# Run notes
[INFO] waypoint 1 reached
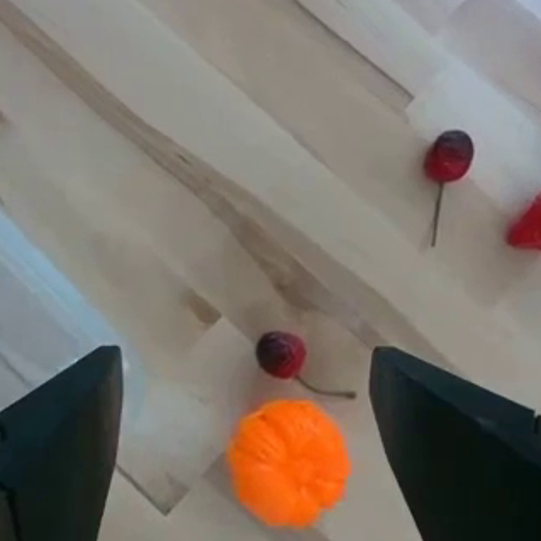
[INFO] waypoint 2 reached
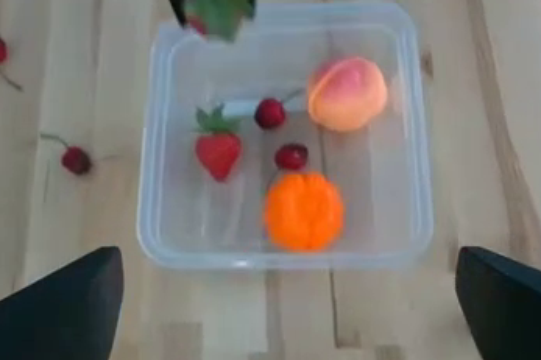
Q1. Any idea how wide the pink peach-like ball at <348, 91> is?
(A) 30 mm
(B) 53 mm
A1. B

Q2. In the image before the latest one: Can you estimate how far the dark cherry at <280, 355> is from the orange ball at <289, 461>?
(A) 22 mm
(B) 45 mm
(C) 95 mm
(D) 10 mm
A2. B

